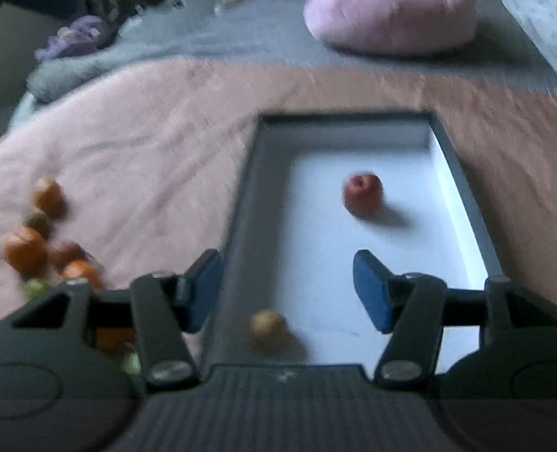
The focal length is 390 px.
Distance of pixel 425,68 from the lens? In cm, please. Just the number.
54.2
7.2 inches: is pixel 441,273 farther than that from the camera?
Yep
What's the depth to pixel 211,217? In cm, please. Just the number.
34.2
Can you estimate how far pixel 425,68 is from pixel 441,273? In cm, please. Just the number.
40.1
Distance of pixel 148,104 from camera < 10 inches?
Nope
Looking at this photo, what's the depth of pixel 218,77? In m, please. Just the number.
0.543
